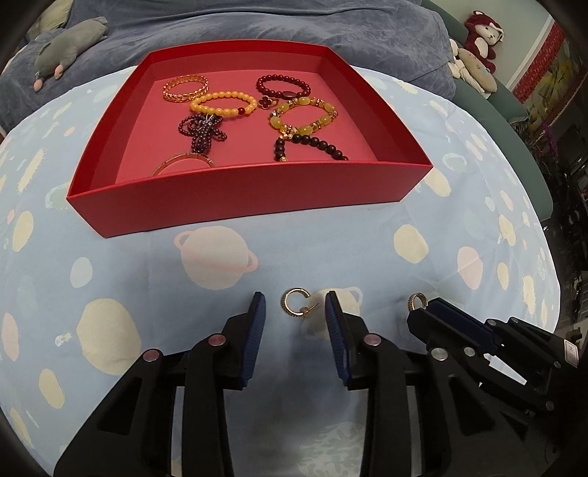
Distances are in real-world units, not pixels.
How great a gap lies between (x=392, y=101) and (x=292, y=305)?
33.8 centimetres

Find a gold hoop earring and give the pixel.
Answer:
(296, 307)

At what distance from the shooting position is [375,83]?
1.006 ft

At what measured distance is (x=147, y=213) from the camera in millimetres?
112

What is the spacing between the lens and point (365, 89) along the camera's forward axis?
7.43 inches

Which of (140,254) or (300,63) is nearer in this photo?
(140,254)

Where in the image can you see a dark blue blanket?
(294, 26)

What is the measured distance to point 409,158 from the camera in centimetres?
16.1

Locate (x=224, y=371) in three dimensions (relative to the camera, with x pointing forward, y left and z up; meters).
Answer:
(0.066, 0.024, -0.046)

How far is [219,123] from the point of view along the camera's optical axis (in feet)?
0.602

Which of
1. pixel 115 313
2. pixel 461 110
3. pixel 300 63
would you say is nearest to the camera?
pixel 115 313

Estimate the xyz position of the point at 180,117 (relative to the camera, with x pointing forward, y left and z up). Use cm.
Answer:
(17.9, 11.2, 11.9)

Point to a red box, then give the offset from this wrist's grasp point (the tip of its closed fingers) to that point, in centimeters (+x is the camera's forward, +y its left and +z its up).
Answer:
(250, 183), offset (-1.5, 2.3, 6.4)

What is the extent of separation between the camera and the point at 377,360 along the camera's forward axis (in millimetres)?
67

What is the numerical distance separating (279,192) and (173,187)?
6.0 cm

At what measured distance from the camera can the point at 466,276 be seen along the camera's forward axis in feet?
0.548

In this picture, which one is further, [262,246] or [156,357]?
[262,246]

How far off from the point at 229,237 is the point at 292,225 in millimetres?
42

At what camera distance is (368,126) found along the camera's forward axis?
202 millimetres

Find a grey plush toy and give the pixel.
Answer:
[70, 44]

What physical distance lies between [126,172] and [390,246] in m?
0.220
